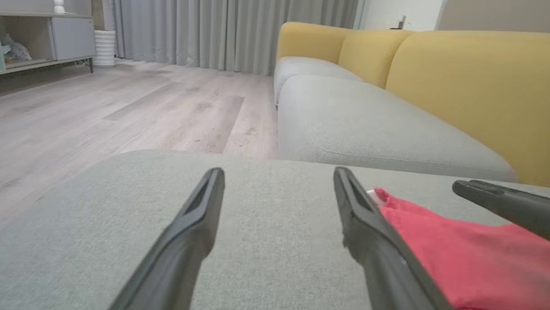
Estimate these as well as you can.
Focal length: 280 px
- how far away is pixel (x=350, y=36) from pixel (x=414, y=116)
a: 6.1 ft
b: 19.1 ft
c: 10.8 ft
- a
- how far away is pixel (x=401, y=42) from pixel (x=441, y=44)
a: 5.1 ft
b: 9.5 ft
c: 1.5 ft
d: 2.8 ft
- c
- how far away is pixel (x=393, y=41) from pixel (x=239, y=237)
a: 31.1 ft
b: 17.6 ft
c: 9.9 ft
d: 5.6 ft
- d
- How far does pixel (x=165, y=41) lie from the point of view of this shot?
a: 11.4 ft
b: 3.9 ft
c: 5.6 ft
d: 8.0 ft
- a
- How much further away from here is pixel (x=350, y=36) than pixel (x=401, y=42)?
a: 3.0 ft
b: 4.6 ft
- a
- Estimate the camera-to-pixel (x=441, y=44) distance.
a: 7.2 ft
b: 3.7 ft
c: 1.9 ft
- b
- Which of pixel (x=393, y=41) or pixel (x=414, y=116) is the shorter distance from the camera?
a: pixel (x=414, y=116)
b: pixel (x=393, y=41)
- a
